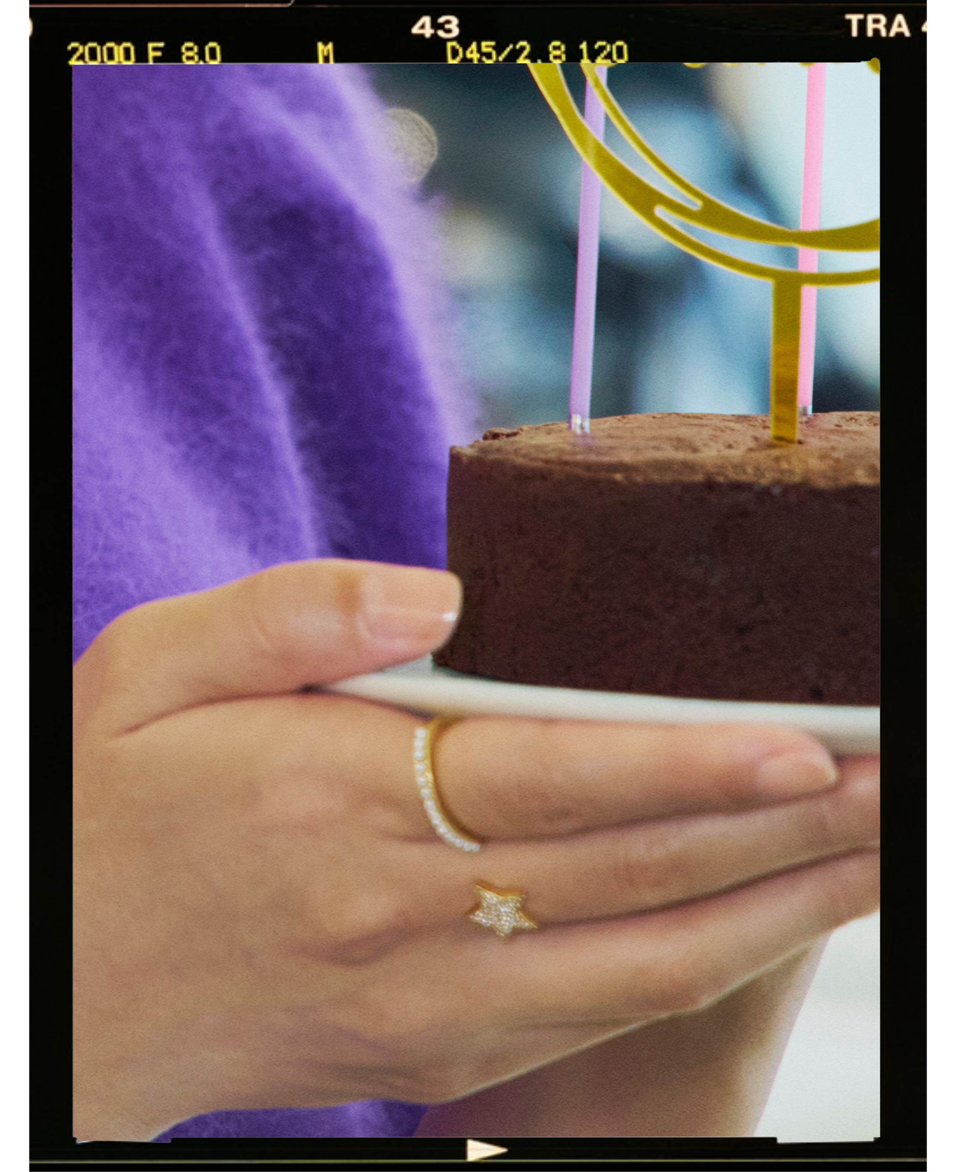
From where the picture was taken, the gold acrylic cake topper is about thirty-four centimetres away.
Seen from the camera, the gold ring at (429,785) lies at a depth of thirty-two centimetres.
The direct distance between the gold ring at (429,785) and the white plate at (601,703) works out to four centimetres.
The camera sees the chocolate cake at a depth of thirty-two centimetres.
